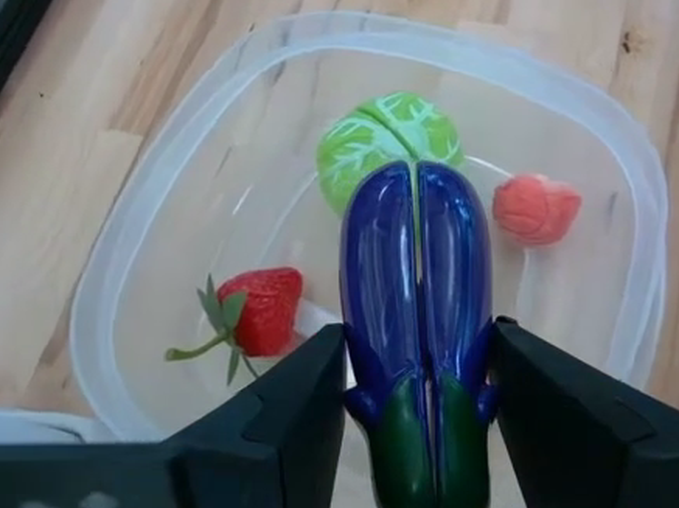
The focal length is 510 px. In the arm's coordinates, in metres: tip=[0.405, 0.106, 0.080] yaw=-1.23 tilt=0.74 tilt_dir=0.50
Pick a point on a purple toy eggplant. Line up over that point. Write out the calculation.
Purple toy eggplant: at (417, 316)
Where the gripper would land: (415, 344)
Offset right in the picture ≈ 0.002 m
Offset up in the picture ≈ 0.002 m
Picture right, in the arm's axes = (cos(yaw), sin(yaw)) = (cos(-1.23), sin(-1.23)) = (0.334, -0.942)
Picture up, in the arm's axes = (-sin(yaw), cos(yaw)) = (0.942, 0.334)
Move = offset right * picture right + offset up * picture up = 0.002 * (0.334, -0.942) + 0.002 * (0.942, 0.334) = (0.003, -0.001) m
Target = tip + move = (0.405, 0.106) + (0.003, -0.001) = (0.408, 0.105) m
Length of the move = sqrt(0.003^2 + (-0.001)^2) = 0.003 m
Lined up already (within 0.02 m)? 0.003 < 0.02, so yes
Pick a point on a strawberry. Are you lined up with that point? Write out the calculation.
Strawberry: at (250, 308)
Where the gripper would land: (415, 344)
Offset right in the picture ≈ -0.057 m
Offset up in the picture ≈ 0.024 m
Picture right, in the arm's axes = (cos(yaw), sin(yaw)) = (cos(-1.23), sin(-1.23)) = (0.334, -0.942)
Picture up, in the arm's axes = (-sin(yaw), cos(yaw)) = (0.942, 0.334)
Move = offset right * picture right + offset up * picture up = -0.057 * (0.334, -0.942) + 0.024 * (0.942, 0.334) = (0.004, 0.062) m
Target = tip + move = (0.405, 0.106) + (0.004, 0.062) = (0.409, 0.168) m
Length of the move = sqrt(0.004^2 + 0.062^2) = 0.062 m
Lined up (within 0.02 m)? 0.062 >= 0.02, so no
